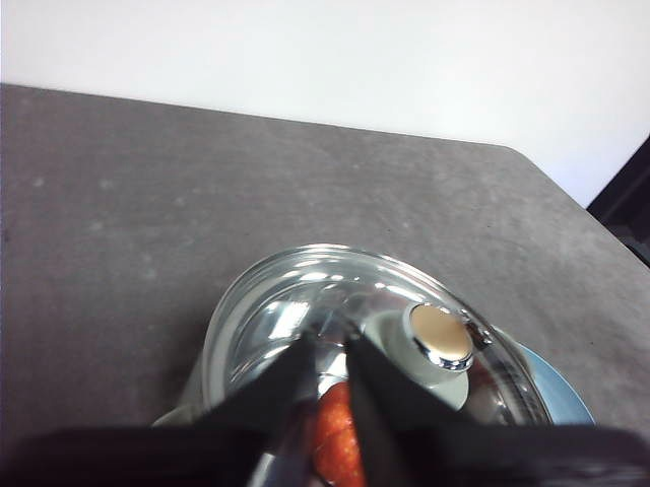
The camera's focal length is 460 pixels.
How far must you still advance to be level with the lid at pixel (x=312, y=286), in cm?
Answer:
Approx. 19.9 cm
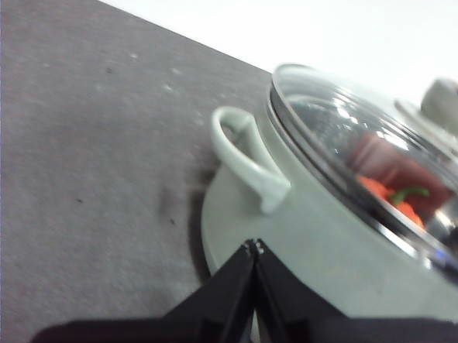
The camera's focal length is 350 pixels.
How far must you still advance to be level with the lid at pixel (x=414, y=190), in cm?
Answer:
Approx. 15.3 cm
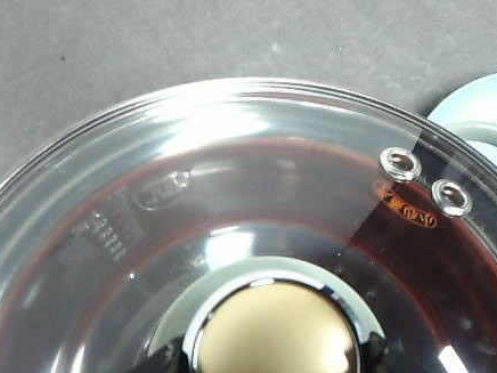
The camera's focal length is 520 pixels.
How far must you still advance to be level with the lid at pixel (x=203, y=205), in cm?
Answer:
Approx. 7.8 cm
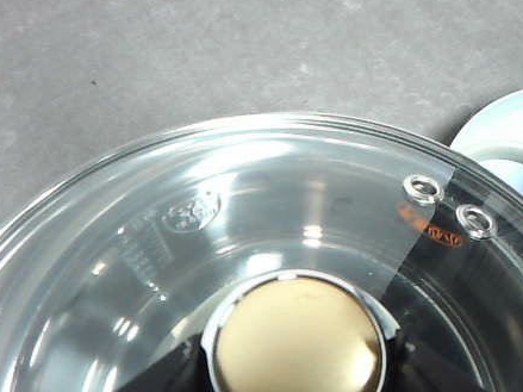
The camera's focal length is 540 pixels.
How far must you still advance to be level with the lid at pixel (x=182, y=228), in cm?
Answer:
Approx. 8.4 cm
